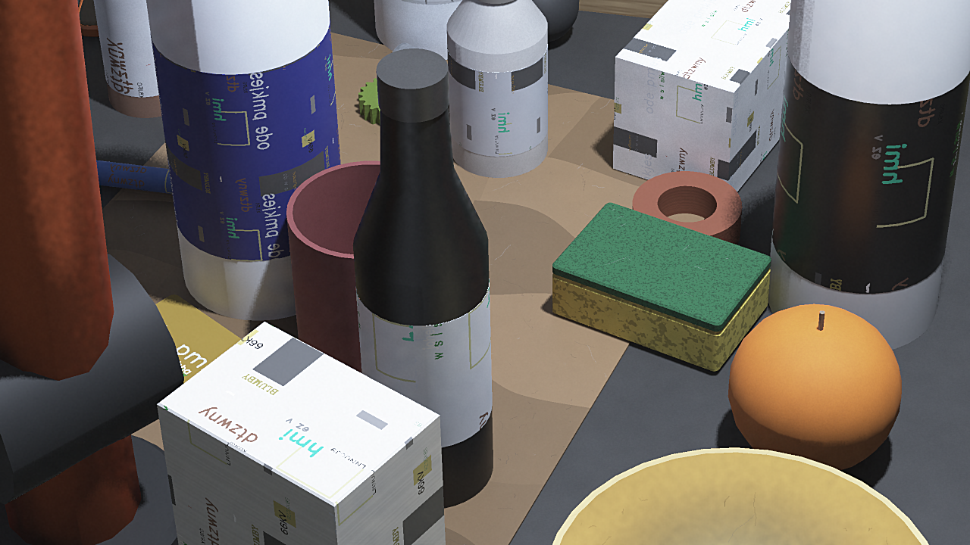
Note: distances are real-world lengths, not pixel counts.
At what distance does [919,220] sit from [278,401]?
0.372 meters

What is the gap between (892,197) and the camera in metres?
1.068

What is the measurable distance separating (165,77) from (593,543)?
1.029 feet

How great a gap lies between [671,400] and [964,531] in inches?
6.29

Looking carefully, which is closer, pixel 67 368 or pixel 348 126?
pixel 67 368

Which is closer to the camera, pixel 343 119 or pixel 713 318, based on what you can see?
pixel 713 318

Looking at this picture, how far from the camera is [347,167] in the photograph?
1.120 m

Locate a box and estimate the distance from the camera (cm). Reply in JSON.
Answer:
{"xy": [702, 89], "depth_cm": 118.7}

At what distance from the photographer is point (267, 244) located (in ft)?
3.696

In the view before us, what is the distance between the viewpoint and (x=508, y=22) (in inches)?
47.05

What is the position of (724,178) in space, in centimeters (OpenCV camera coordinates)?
(13.1, -5.2, 121.5)

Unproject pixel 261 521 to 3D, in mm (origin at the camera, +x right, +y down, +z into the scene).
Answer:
(-87, 97, 863)

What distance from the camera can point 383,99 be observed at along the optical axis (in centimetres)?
92.6

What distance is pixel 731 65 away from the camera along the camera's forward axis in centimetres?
119.5

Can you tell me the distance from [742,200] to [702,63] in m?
0.084

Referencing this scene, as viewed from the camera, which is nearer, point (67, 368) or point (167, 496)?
point (67, 368)

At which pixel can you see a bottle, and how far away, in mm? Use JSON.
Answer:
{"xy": [427, 272], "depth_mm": 961}

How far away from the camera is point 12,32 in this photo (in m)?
0.803

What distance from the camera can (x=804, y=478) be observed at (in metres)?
0.989
